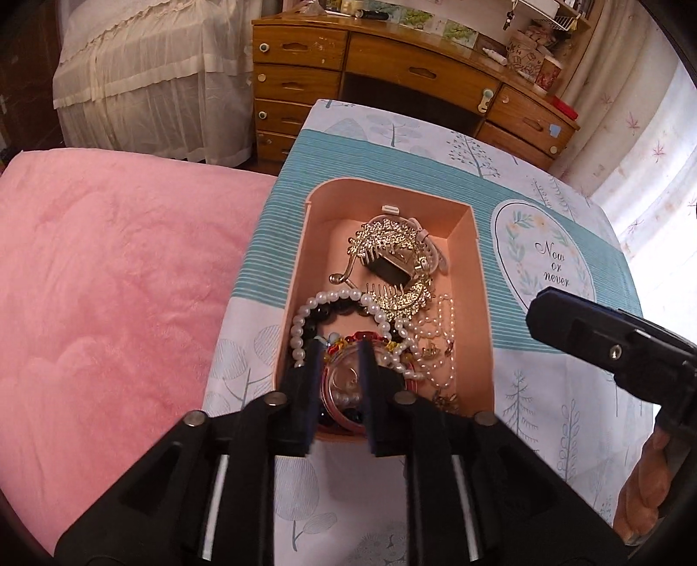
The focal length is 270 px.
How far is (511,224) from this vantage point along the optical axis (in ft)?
0.907

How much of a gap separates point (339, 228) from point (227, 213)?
24.2 centimetres

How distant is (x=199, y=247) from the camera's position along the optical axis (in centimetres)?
34.8

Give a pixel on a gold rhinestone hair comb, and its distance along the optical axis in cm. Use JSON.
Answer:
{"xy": [388, 244], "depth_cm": 19.1}

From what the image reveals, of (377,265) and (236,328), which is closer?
(236,328)

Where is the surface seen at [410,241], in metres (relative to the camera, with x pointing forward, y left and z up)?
(0.191, -0.050, 0.024)

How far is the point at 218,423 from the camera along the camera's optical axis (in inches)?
2.72

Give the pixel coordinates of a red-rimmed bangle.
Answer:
(344, 392)

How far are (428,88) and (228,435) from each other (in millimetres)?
957

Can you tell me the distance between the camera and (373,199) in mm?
211

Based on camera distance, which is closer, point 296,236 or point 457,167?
point 296,236

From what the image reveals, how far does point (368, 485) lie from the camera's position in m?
0.136

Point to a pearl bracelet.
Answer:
(331, 300)

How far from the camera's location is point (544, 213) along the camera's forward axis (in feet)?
1.005

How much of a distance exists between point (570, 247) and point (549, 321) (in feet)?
1.101

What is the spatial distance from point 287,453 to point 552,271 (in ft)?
1.098

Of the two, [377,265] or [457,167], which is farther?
[457,167]

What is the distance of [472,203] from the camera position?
0.280 metres

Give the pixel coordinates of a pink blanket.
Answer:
(109, 283)

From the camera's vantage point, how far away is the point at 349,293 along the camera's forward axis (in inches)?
6.79

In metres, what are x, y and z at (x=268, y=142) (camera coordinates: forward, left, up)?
(1.016, 0.313, 0.564)

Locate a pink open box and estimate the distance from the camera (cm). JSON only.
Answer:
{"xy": [478, 281], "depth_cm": 17.5}
